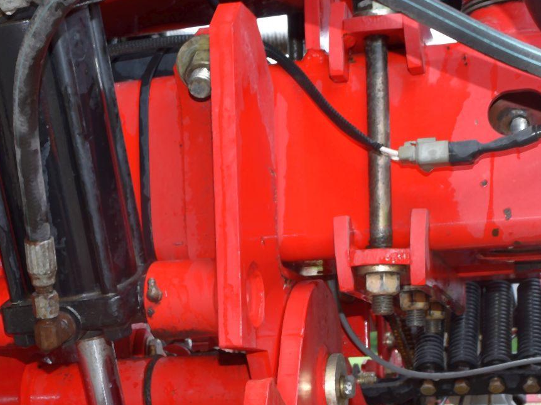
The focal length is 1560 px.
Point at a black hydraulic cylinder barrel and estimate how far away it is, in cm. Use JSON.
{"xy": [68, 165], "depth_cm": 165.5}
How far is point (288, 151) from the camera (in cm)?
176.4
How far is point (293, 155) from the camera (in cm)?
176.5
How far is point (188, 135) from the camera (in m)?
1.82
